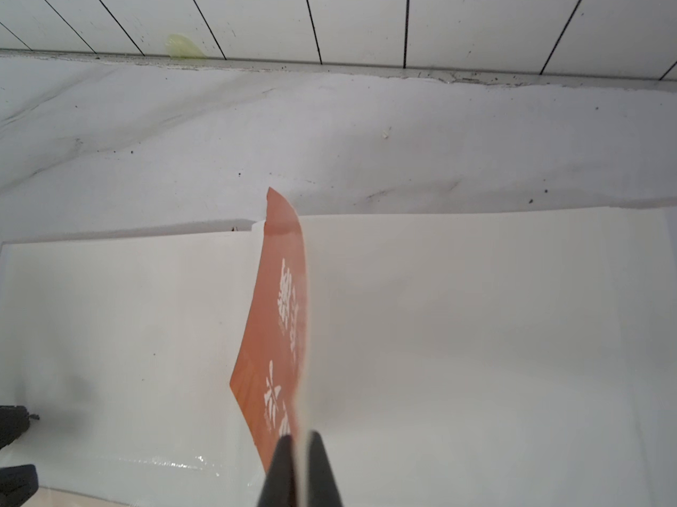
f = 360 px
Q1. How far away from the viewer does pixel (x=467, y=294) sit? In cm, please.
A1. I'd say 18.1cm.

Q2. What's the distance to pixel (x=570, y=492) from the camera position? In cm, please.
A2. About 15.9cm.

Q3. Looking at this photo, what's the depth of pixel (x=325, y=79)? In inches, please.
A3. Pixel (x=325, y=79) sits about 9.0in away.

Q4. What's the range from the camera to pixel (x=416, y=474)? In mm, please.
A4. Roughly 165mm from the viewpoint.

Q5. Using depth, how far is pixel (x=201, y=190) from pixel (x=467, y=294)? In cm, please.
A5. Estimated: 16.6cm.

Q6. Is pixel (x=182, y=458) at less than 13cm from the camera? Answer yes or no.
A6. No.

